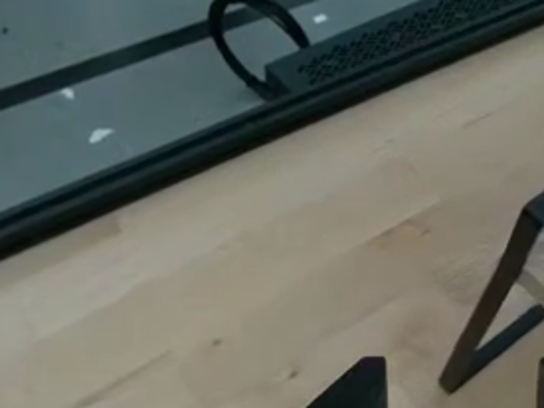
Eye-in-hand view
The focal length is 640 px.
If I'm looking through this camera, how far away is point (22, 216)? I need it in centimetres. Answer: 44.0 centimetres
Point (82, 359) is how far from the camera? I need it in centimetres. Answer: 39.6 centimetres
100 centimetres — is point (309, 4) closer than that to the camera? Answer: no
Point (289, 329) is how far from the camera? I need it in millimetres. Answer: 401 millimetres
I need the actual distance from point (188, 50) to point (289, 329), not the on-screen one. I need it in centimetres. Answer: 156.0 centimetres
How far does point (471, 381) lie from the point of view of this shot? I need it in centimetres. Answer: 37.3 centimetres
